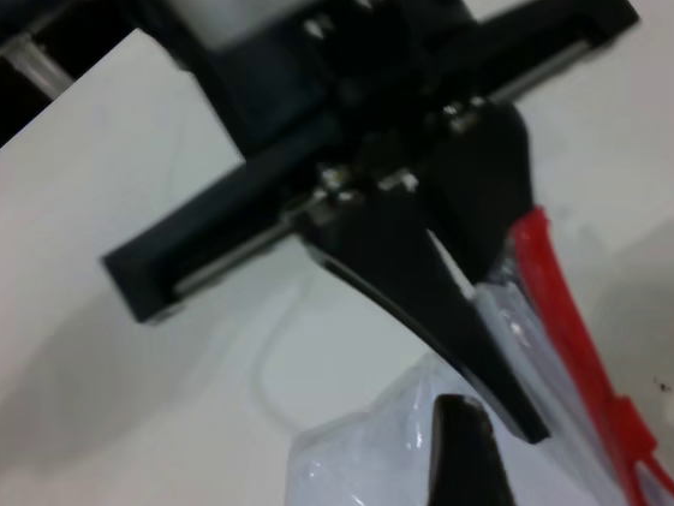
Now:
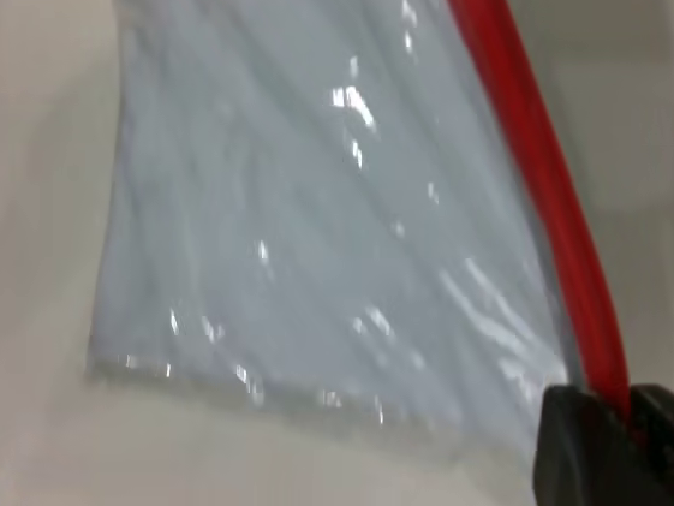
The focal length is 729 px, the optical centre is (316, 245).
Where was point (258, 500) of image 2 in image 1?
out of view
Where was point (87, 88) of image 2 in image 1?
out of view
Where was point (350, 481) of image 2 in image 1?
out of view
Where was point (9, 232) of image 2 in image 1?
out of view
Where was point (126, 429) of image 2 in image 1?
out of view
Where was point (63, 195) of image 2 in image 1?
out of view
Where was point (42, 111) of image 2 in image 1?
out of view
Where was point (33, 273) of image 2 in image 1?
out of view
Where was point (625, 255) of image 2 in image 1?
out of view
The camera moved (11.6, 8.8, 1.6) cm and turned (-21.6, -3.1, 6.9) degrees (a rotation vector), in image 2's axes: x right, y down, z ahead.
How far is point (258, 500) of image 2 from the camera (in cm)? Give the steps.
In image 1: out of view, so can't triangulate
Depth by eye ≈ 22.3 cm
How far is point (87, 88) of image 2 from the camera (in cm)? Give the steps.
In image 1: out of view, so can't triangulate
Depth by eye ≈ 30.9 cm
